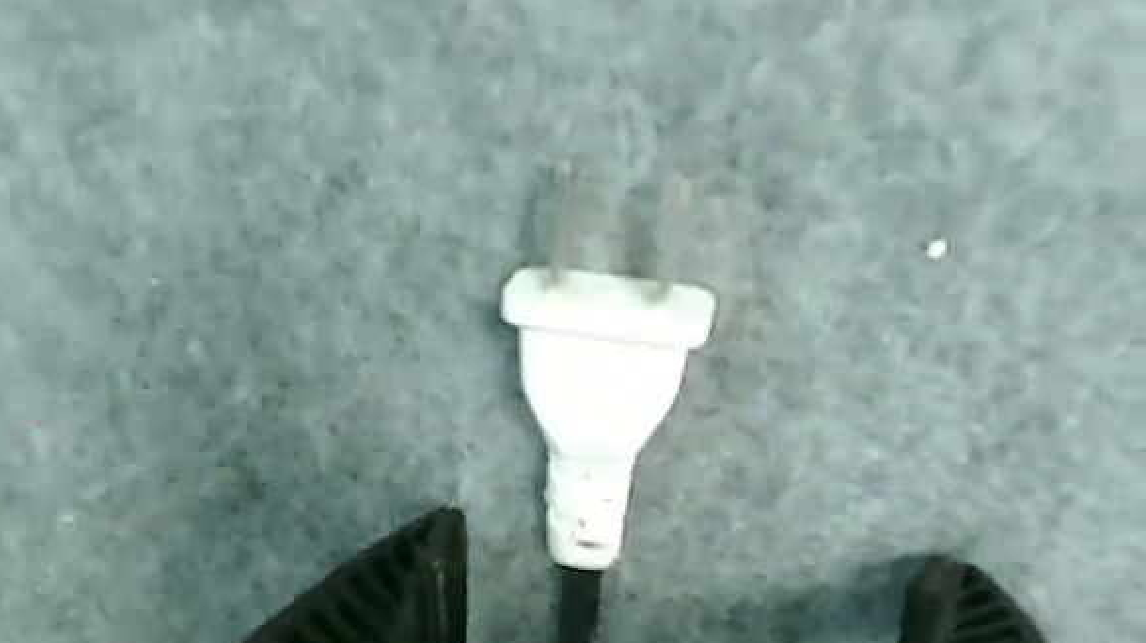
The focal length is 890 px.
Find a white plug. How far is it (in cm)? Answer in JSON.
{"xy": [608, 342], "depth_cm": 11.2}
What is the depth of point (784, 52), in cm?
10.2
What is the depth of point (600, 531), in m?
0.121
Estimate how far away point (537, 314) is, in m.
0.113
